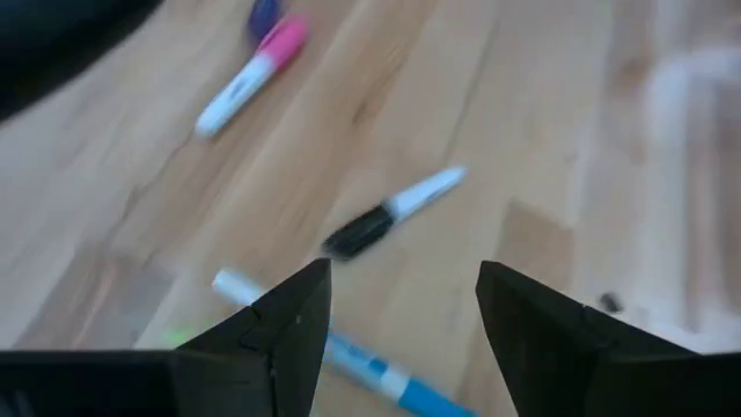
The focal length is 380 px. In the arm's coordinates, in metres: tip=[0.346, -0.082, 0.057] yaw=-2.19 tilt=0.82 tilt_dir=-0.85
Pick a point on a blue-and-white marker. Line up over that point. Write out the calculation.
Blue-and-white marker: pixel (368, 368)
Going straight down, the gripper lands at: (360, 317)
Gap right in the image ≈ 0.002 m
Gap up in the image ≈ -0.022 m
Image right, in the arm's axes = (cos(yaw), sin(yaw)) = (cos(-2.19), sin(-2.19)) = (-0.580, -0.814)
Image up, in the arm's axes = (-sin(yaw), cos(yaw)) = (0.814, -0.580)
Move = gap right * image right + gap up * image up = 0.002 * (-0.580, -0.814) + (-0.022) * (0.814, -0.580) = (-0.019, 0.011) m
Target = tip + move = (0.346, -0.082) + (-0.019, 0.011) = (0.327, -0.071) m
Length of the move = sqrt((-0.019)^2 + 0.011^2) = 0.022 m
Lined up already (within 0.02 m)? 0.022 >= 0.02, so no
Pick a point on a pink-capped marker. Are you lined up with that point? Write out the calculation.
Pink-capped marker: pixel (279, 46)
Going straight down, the gripper lands at: (360, 317)
Gap right in the image ≈ -0.051 m
Gap up in the image ≈ 0.133 m
Image right, in the arm's axes = (cos(yaw), sin(yaw)) = (cos(-2.19), sin(-2.19)) = (-0.580, -0.814)
Image up, in the arm's axes = (-sin(yaw), cos(yaw)) = (0.814, -0.580)
Move = gap right * image right + gap up * image up = -0.051 * (-0.580, -0.814) + 0.133 * (0.814, -0.580) = (0.138, -0.036) m
Target = tip + move = (0.346, -0.082) + (0.138, -0.036) = (0.484, -0.118) m
Length of the move = sqrt(0.138^2 + (-0.036)^2) = 0.143 m
Lined up (within 0.02 m)? 0.143 >= 0.02, so no
